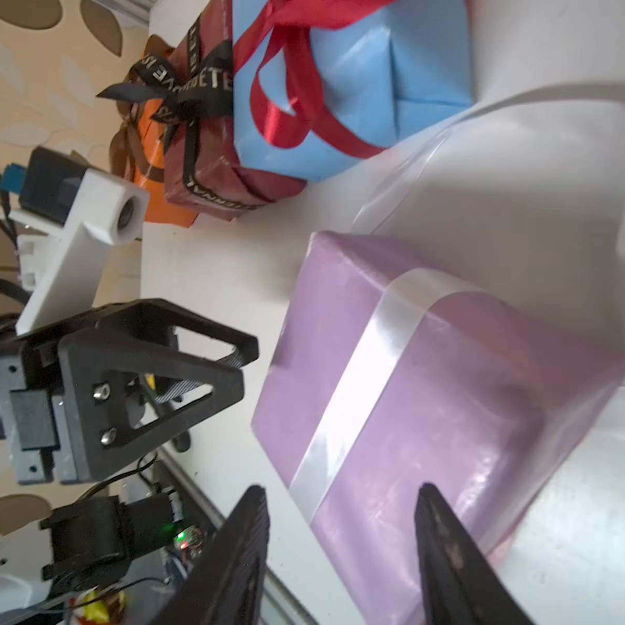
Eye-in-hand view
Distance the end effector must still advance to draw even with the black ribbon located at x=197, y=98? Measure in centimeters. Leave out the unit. 22.1
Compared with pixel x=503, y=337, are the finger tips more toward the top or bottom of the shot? bottom
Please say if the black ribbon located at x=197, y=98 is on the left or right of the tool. left
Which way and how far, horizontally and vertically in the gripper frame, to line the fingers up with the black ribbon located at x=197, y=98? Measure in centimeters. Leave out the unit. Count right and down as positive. [-10.1, -10.0]
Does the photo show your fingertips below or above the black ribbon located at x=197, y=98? below
